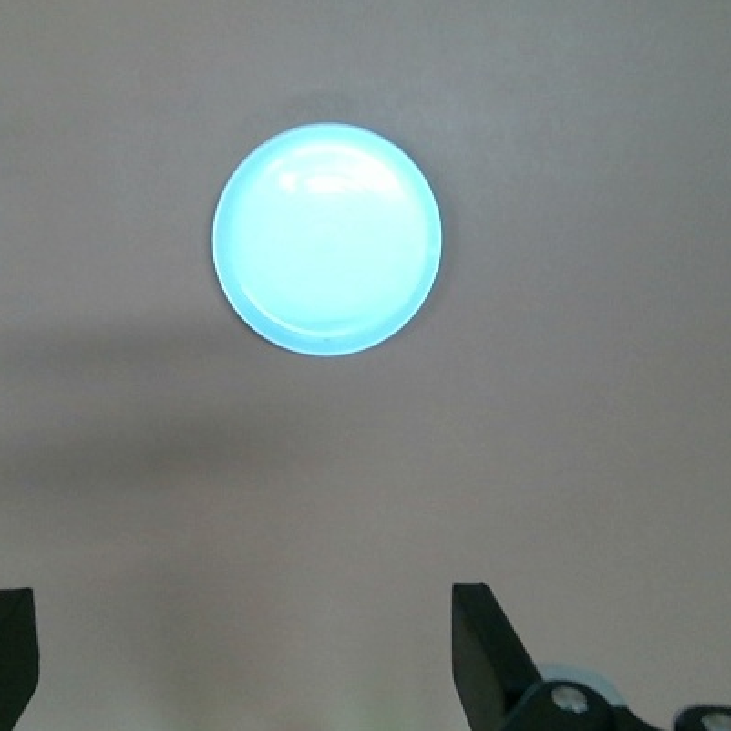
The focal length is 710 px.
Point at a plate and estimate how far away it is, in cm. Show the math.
Location: (327, 241)
Endpoints: (327, 123), (327, 356)
Apparent span = 356 - 123 = 233 px
Real span ~ 19.0 cm
Depth = focal length * real span / apparent span = 710 * 19.0 / 233 = 57.9 cm
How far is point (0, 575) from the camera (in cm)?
64.4
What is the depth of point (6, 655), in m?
0.134
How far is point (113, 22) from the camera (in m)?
0.558
